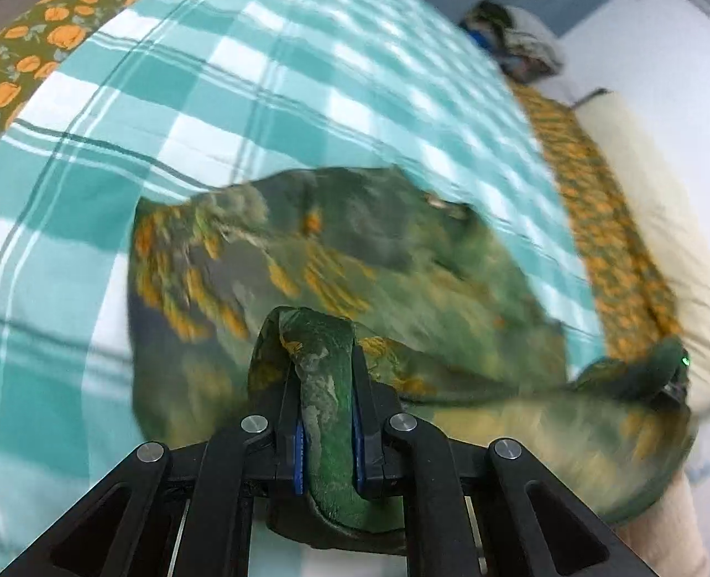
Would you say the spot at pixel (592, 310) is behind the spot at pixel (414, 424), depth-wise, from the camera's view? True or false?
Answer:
True.
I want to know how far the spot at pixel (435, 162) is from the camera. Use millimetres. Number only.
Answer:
549
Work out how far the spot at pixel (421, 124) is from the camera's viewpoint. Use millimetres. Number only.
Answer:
583
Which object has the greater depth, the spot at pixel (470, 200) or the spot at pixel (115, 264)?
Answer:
spot at pixel (470, 200)
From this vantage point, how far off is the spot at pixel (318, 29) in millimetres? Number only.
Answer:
533
